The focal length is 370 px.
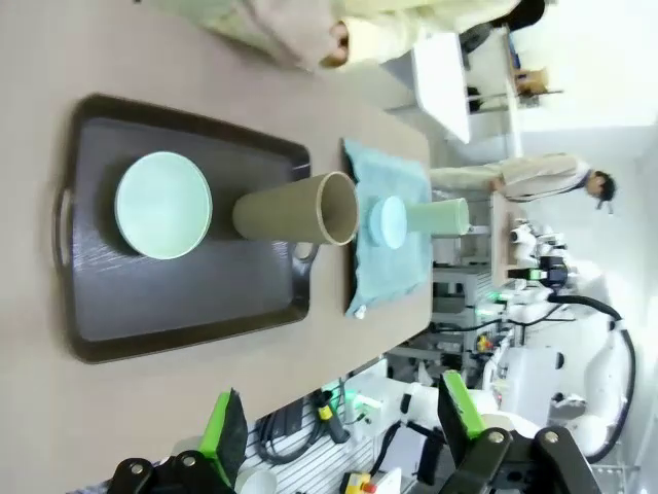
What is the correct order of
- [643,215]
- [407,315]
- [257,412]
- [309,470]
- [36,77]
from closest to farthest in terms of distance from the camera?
[36,77] < [257,412] < [309,470] < [407,315] < [643,215]

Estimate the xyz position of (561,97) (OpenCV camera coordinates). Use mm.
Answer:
(2921, -1938, 3659)

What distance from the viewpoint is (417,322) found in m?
1.195

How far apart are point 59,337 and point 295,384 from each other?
0.470 meters

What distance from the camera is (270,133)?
617mm

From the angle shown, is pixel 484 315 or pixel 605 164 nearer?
pixel 484 315

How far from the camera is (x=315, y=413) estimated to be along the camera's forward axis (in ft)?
3.126

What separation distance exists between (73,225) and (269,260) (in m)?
0.340

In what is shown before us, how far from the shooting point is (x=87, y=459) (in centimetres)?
33.9

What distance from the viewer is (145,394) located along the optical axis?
0.423 meters

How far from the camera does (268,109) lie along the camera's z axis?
0.607 meters

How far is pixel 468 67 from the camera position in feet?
13.473

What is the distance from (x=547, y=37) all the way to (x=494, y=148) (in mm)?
1707

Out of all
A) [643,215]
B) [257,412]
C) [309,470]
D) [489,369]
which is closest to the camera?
[257,412]

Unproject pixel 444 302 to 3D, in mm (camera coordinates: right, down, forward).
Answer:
(853, 335, 2547)

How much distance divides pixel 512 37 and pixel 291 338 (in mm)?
4982

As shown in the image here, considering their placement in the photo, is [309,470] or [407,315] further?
[407,315]

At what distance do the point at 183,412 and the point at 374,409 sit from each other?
0.679m

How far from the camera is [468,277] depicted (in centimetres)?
235.6

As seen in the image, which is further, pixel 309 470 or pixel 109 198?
pixel 309 470

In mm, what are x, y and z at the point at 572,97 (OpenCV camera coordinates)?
(3034, -1929, 3579)

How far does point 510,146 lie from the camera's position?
161.53 inches

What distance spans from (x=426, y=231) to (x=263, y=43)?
1.888 feet
